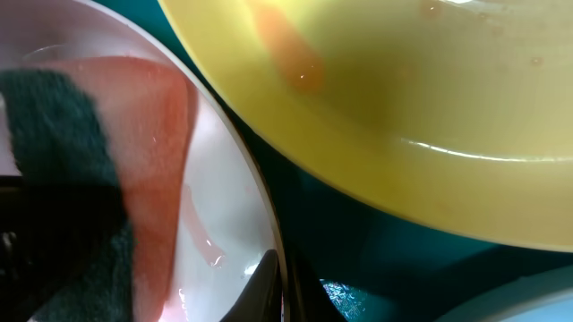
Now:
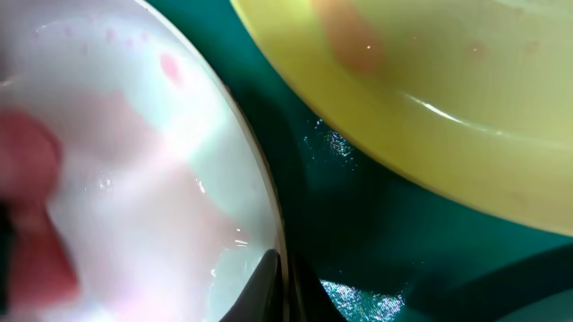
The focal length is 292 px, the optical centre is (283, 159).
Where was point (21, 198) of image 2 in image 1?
out of view
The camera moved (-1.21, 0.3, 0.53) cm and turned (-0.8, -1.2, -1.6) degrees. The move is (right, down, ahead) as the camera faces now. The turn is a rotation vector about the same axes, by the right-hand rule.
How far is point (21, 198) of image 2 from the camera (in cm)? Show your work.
In image 1: out of view, so can't triangulate
Depth by eye ≈ 13.4 cm
